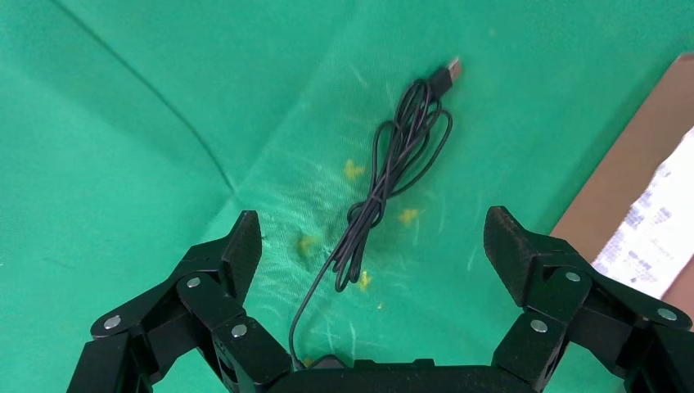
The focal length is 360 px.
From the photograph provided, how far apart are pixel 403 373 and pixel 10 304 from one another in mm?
254

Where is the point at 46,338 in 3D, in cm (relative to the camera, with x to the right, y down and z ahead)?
(-18.7, 8.5, 21.8)

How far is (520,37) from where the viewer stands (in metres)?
0.26

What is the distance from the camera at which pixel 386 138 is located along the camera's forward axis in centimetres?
24.6

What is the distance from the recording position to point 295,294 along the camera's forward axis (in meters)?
0.26

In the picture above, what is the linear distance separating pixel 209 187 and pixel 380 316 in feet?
0.53

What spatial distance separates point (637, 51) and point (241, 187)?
0.33 m

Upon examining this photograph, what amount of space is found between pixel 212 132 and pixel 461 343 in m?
0.26

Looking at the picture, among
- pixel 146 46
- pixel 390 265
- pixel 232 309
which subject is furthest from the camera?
pixel 390 265

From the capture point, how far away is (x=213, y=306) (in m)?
0.09

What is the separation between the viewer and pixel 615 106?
295mm

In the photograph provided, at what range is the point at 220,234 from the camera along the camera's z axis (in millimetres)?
232

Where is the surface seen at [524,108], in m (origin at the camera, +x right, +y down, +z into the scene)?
(0.134, -0.070, 0.271)

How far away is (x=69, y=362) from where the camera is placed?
0.23 metres

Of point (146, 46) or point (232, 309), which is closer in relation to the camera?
point (232, 309)

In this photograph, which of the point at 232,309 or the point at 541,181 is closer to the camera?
the point at 232,309

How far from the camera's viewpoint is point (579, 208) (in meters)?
0.30

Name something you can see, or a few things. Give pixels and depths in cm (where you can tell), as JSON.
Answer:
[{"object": "mouse cord", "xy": [393, 175]}, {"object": "box", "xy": [629, 175], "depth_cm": 30.4}]
